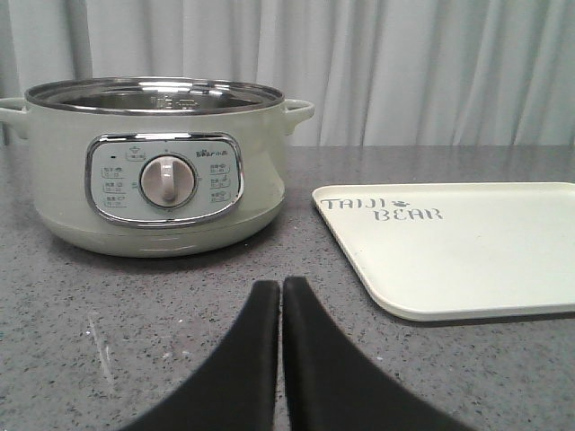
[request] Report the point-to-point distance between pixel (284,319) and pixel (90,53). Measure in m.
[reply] 0.741 m.
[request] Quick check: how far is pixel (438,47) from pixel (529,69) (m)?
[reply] 0.187 m.
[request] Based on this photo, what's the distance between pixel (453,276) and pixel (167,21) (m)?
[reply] 0.596 m.
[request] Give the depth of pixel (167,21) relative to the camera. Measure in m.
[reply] 0.729 m.
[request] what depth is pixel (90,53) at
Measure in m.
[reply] 0.724 m.
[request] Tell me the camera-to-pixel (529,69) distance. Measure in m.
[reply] 0.840 m.
